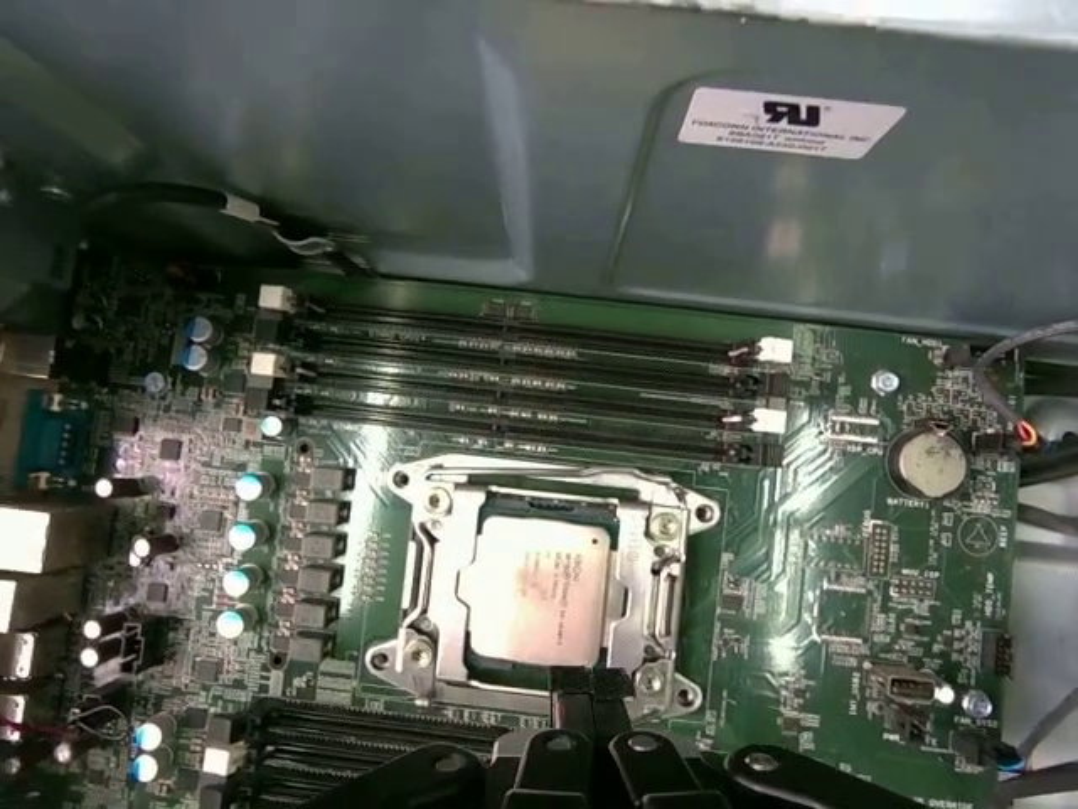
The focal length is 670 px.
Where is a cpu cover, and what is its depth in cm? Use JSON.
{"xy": [654, 585], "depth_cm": 19.8}
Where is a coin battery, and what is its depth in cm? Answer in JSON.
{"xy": [925, 459], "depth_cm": 19.9}
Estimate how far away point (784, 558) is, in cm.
20.4
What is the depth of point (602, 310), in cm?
20.8
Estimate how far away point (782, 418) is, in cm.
19.0
